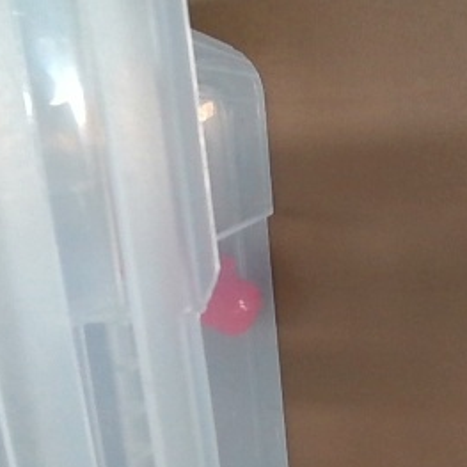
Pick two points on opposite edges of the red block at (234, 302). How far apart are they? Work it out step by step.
Actual size ≈ 2.7 cm
Opposite edges: (224, 335), (243, 277)
Size in the image = √((243 − 224)² + (335 − 277)²) = 61 px
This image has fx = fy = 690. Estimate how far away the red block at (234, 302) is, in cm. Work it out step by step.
Depth = focal length × actual size / size in the image = 690 × 2.7 / 61 = 30.5 cm
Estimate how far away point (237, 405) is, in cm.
31.6
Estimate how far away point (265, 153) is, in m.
0.305
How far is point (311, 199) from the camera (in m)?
0.306
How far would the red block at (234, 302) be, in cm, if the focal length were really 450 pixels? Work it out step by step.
Depth = focal length × actual size / size in the image = 450 × 2.7 / 61 = 19.9 cm
